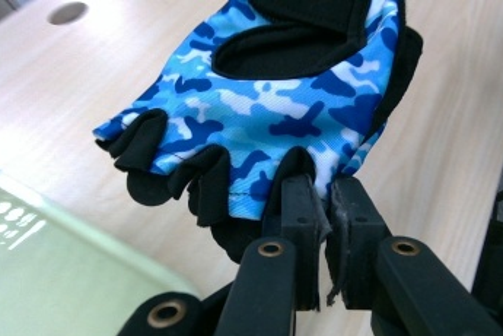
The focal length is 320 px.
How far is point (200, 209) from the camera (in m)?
0.09
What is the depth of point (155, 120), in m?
0.09
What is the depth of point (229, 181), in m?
0.09
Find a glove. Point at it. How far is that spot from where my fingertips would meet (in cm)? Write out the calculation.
Where the fingertips would meet: at (320, 196), depth ≈ 11.4 cm
Glove: at (268, 102), depth ≈ 8.6 cm
Ahead = object depth - fingertip depth = 8.6 - 11.4 = -2.8 cm
Right of the fingertips ≈ -1.6 cm
Down from the fingertips ≈ -2.7 cm
Total distance = √(ahead² + right² + down²) = √((-2.8)² + (-1.6)² + (-2.7)²) = 4.2 cm
